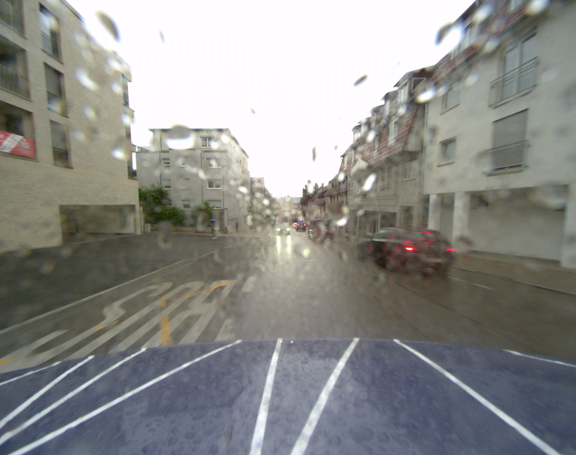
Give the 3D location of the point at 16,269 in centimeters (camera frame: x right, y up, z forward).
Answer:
(-903, -139, 719)

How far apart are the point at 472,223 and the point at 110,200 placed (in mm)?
23137

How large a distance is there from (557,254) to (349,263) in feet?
25.2

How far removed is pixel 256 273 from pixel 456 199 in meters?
10.6

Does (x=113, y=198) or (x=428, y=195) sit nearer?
(x=428, y=195)

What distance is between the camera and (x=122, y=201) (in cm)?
1719

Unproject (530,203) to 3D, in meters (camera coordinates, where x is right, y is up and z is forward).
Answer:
(10.05, 1.00, 9.77)

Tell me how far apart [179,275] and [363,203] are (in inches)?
804

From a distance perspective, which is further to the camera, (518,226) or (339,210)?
(339,210)

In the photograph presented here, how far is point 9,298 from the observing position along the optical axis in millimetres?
4685

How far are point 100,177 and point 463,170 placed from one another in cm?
2159

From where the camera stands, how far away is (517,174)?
342 inches

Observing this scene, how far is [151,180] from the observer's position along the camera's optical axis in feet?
96.1

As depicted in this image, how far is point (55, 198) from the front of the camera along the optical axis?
38.7 feet

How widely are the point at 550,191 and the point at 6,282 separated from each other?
59.2ft

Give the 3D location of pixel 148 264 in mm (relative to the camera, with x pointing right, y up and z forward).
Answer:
(-5595, -1451, 8837)

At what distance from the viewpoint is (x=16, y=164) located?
9956 millimetres

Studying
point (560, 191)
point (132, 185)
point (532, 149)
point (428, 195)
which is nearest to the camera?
point (532, 149)

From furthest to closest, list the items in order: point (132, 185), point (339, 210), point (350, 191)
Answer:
1. point (339, 210)
2. point (350, 191)
3. point (132, 185)

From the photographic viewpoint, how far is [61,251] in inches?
429

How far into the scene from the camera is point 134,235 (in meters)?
19.0

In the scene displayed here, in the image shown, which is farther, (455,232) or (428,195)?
(428,195)

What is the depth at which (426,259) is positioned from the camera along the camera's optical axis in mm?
5673
